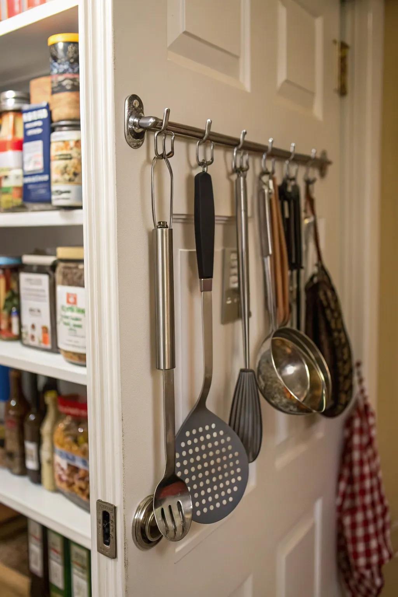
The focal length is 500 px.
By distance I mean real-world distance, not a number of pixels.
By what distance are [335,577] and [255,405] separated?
777mm

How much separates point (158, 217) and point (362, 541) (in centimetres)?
99

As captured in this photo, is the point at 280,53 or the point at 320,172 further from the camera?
the point at 320,172

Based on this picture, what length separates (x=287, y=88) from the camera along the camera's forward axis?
102 centimetres

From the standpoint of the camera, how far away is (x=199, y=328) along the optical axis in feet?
2.66

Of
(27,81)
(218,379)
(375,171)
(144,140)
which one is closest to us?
(144,140)

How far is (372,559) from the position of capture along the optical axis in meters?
1.23

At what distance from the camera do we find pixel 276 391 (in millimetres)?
880

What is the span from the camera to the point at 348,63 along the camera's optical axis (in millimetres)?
1257

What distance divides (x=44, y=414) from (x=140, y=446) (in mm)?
404

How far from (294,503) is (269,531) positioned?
0.11m

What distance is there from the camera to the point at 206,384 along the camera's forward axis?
0.77m

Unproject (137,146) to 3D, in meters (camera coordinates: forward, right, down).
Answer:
(0.67, -0.08, -0.20)

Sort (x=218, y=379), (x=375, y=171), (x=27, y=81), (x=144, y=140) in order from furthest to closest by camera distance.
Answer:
1. (x=375, y=171)
2. (x=27, y=81)
3. (x=218, y=379)
4. (x=144, y=140)

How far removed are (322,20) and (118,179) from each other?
774 millimetres

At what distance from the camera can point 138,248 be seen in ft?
2.25

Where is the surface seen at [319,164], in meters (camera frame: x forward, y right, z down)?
(1.14, 0.27, -0.30)

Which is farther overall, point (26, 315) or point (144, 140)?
point (26, 315)

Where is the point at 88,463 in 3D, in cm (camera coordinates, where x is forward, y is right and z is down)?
(86, -19, 28)

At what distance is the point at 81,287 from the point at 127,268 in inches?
7.1

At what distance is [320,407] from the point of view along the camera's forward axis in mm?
914

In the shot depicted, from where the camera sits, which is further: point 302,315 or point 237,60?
point 302,315

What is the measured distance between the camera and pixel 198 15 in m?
0.76
